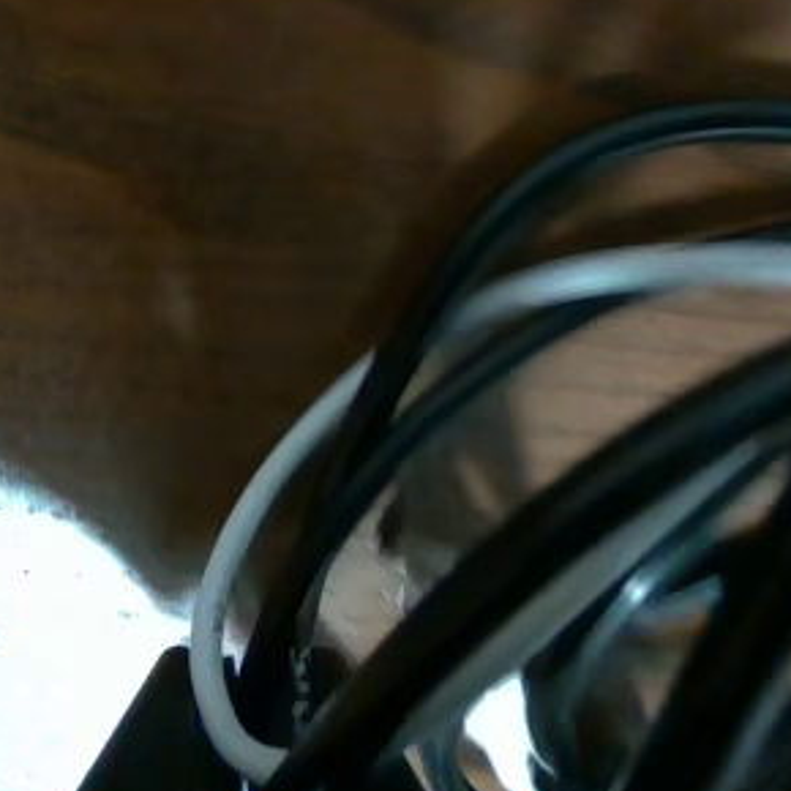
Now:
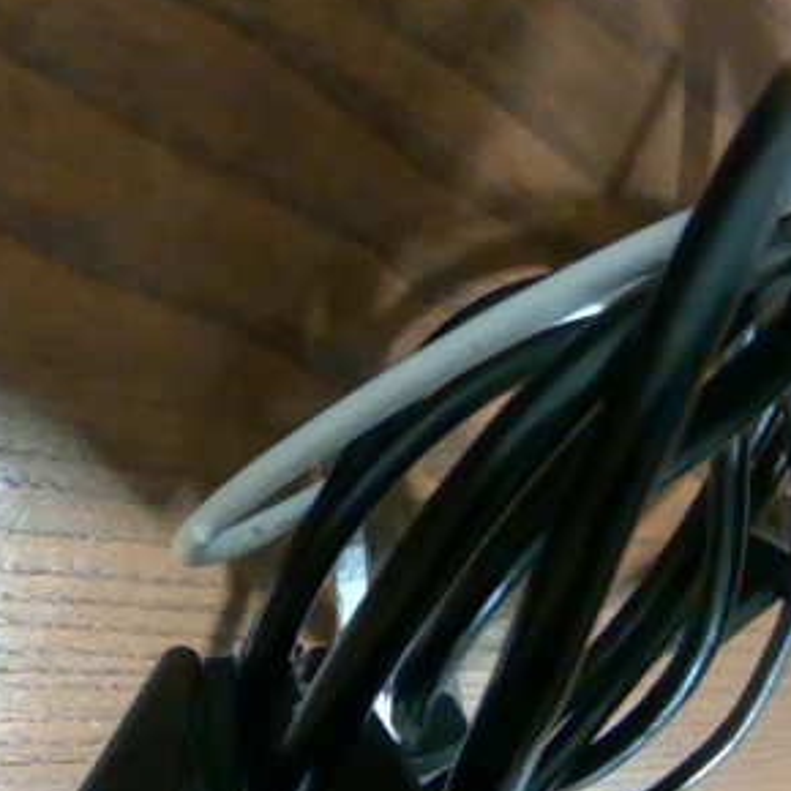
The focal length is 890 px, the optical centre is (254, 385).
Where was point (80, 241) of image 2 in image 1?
[456, 15]
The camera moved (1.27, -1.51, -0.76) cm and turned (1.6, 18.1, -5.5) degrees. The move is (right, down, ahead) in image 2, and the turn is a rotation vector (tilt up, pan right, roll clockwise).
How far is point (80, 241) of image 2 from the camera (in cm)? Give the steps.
Same point in image 1: (456, 15)
Lens distortion: small
Without the rotation = (456, 15) rotated by (-1.6, -18.1, 5.5) degrees = (203, 60)
Parallax in y = 60 - 241 = -181 px
Pixels from centre = 60 - 385 = -325 px
Depth = (focal length × move down - pixels from centre × move ahead) / parallax = (890 × (-1.51) - (-325) × (-0.76)) / (-181) = (-1343.9 - 247) / (-181) = -1590.9 / (-181) = 8.8 cm
